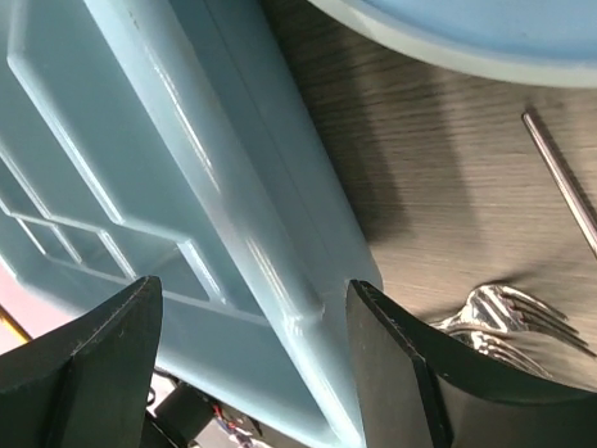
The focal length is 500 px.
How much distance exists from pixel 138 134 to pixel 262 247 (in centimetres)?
13.9

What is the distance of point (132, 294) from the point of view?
0.119 meters

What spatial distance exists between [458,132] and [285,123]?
6.4 cm

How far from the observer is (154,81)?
12.3 cm

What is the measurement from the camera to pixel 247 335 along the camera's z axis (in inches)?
10.59

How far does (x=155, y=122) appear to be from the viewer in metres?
0.132

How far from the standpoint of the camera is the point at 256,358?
9.86 inches

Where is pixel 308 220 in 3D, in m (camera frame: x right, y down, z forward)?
(0.003, -0.001, 0.184)

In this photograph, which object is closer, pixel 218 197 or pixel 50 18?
pixel 218 197

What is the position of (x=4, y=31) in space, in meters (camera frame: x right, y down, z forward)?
(-0.189, -0.124, 0.307)

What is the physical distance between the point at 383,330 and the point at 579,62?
0.231 ft

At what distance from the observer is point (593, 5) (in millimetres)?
105

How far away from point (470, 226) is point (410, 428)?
140mm

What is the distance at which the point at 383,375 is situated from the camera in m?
0.103

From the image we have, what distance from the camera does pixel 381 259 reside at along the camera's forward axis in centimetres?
26.1

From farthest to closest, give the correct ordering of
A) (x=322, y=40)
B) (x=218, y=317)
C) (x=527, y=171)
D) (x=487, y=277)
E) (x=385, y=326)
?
(x=218, y=317) → (x=487, y=277) → (x=322, y=40) → (x=527, y=171) → (x=385, y=326)

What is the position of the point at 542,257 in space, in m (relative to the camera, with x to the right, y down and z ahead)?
(0.093, 0.013, 0.199)

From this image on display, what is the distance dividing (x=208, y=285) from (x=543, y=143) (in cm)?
19.1

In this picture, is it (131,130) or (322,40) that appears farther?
(131,130)

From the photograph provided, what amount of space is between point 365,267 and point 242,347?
0.088 metres

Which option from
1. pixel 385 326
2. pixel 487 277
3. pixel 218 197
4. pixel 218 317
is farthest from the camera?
pixel 218 317

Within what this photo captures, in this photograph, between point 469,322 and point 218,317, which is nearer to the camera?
point 469,322

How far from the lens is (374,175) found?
0.229 m
